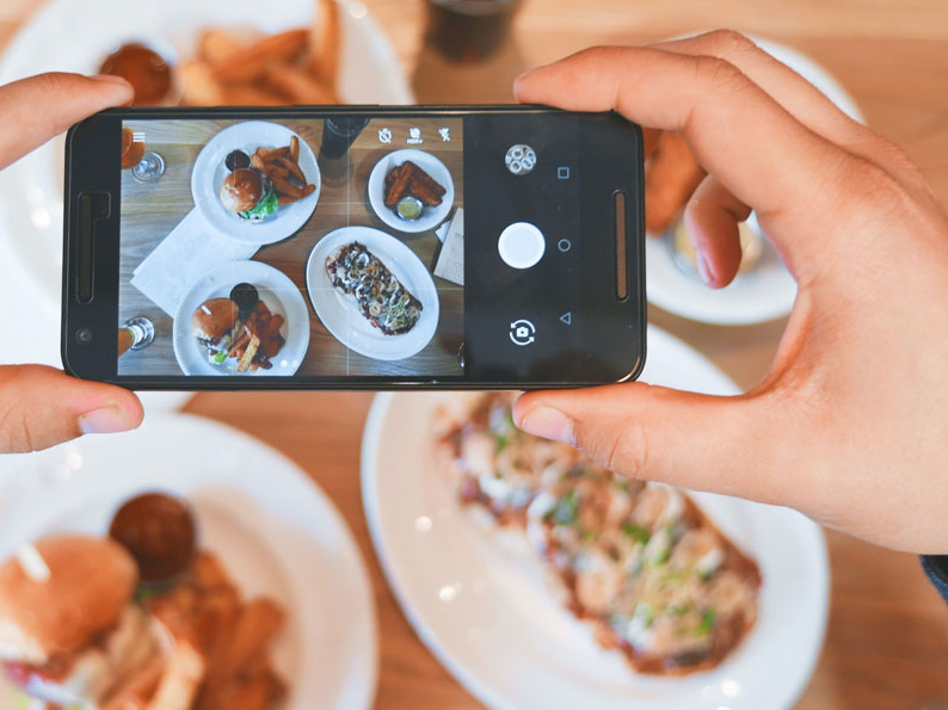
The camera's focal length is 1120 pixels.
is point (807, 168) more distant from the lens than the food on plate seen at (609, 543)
no
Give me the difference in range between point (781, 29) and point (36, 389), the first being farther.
8.9 inches
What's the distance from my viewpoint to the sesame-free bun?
24.8 inches
